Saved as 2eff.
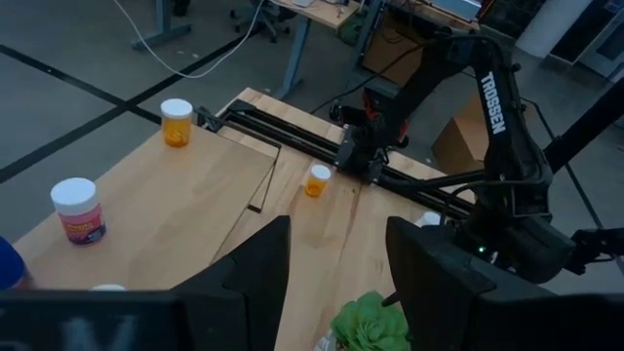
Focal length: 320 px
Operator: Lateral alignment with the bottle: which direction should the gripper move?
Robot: left
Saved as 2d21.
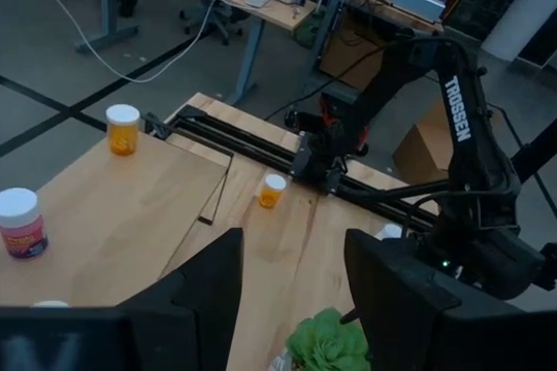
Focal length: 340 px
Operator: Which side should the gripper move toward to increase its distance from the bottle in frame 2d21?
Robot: right
